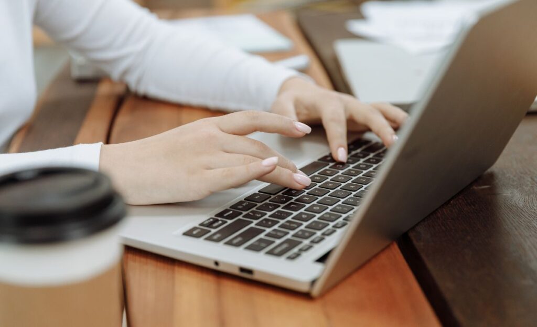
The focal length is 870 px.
| the laptop keyboard at x=297, y=208 distance from the black key at x=228, y=230 (cm) | 6.4 |
| the laptop keyboard depth estimate (cm) | 69.9 |
| range to the black key at x=228, y=230 (cm) | 66.7 |
